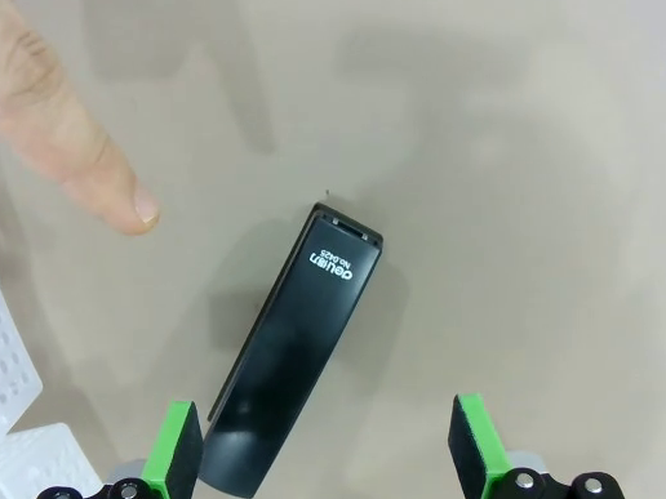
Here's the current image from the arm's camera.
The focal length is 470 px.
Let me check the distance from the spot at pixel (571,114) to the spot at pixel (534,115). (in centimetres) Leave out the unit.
1.8

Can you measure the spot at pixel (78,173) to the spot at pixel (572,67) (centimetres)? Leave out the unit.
19.8

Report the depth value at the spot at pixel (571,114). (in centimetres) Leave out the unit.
18.6

